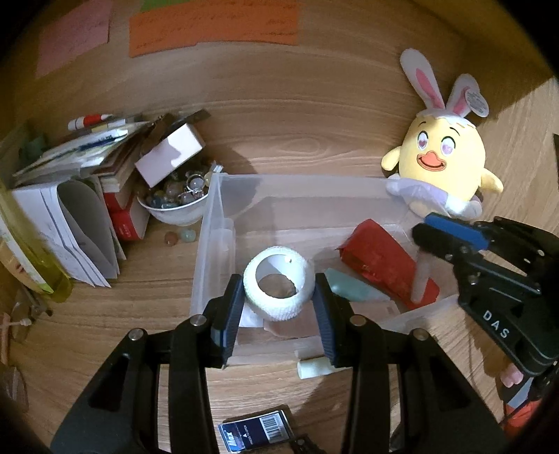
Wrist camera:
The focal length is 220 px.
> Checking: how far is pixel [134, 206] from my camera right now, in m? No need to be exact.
0.20 meters
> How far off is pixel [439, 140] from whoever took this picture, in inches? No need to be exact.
9 inches
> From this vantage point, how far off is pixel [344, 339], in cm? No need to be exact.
7 centimeters
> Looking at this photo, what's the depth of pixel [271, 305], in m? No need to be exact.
0.10 meters
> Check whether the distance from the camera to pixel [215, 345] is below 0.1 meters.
Yes
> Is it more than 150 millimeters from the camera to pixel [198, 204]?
Yes
